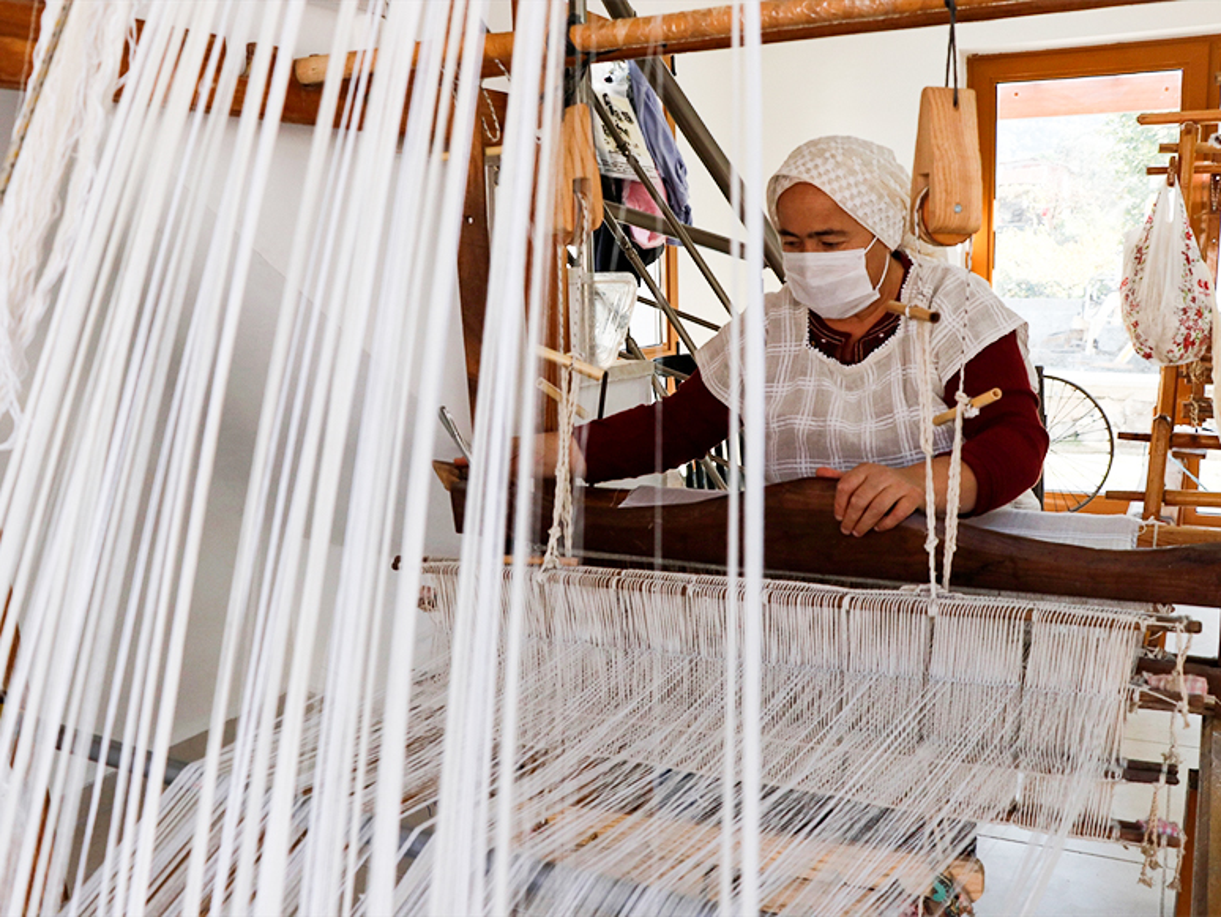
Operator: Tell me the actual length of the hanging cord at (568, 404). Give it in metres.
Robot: approx. 0.52 m
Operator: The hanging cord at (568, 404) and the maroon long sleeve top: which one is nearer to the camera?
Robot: the hanging cord
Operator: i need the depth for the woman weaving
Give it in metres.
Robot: approx. 2.76 m
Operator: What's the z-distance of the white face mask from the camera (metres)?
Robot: approx. 2.61 m
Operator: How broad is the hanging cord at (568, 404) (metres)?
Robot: approx. 0.02 m
